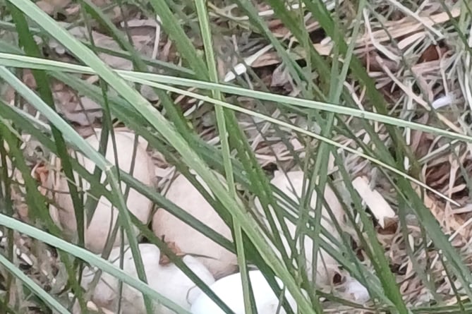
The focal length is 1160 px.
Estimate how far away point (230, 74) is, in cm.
60.2
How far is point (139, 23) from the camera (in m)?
0.640
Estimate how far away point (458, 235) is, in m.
0.556
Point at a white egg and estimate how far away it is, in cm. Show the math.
Position in the image: (104, 205)
Endpoints: (70, 238), (140, 145)
Size in pixels = √((140 - 70)² + (238 - 145)²) = 116 px
Physical size ≈ 5.4 cm
Depth = focal length × physical size / size in pixels = 1160 × 5.4 / 116 = 54.0 cm
